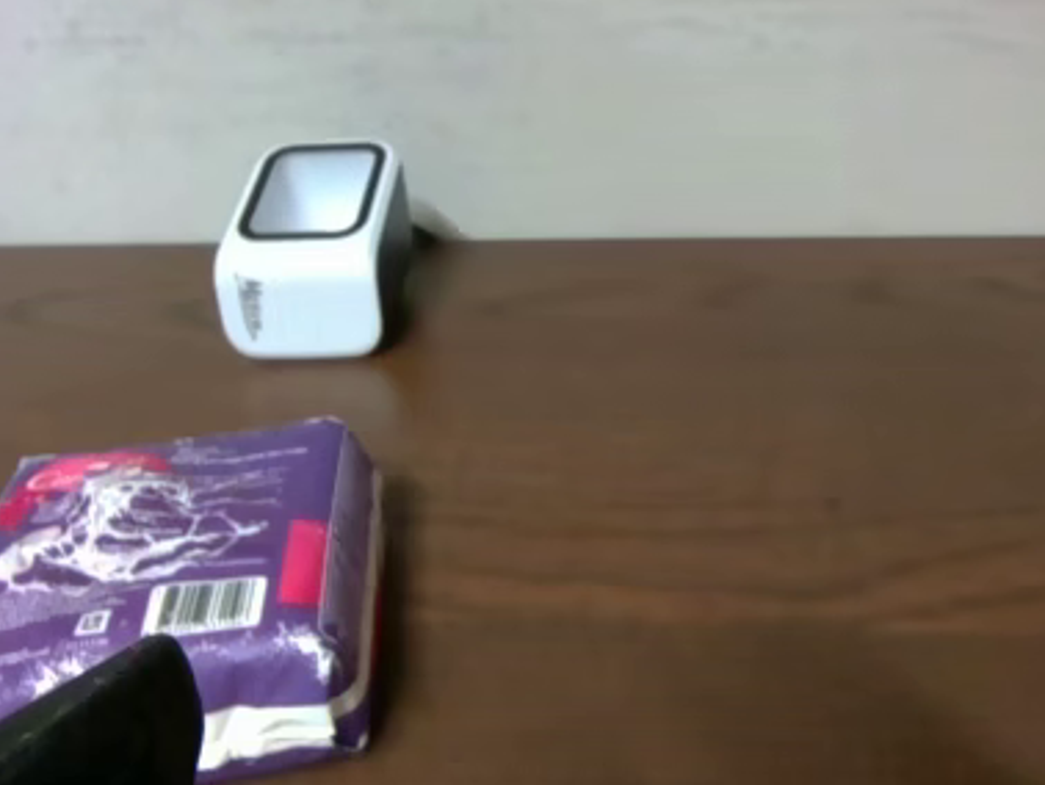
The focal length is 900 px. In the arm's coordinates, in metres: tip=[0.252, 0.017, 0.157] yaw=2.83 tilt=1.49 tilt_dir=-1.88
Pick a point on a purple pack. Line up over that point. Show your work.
Purple pack: pixel (203, 540)
Spot straight below the gripper: below the image
Error right in the image ≈ -0.138 m
Error up in the image ≈ 0.152 m
Image right, in the arm's axes = (cos(yaw), sin(yaw)) = (cos(2.83), sin(2.83)) = (-0.952, 0.307)
Image up, in the arm's axes = (-sin(yaw), cos(yaw)) = (-0.307, -0.952)
Move = error right * image right + error up * image up = -0.138 * (-0.952, 0.307) + 0.152 * (-0.307, -0.952) = (0.085, -0.187) m
New position = tip + move = (0.252, 0.017) + (0.085, -0.187) = (0.337, -0.170) m
Length of the move = sqrt(0.085^2 + (-0.187)^2) = 0.205 m
Already lined up (within 0.02 m)? 0.205 >= 0.02, so no
